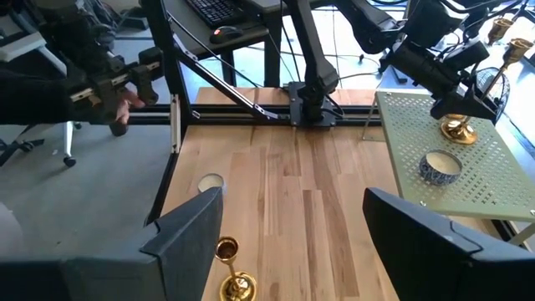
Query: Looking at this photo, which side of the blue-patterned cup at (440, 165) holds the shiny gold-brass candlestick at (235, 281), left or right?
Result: left
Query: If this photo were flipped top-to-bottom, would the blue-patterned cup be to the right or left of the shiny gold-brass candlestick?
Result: right
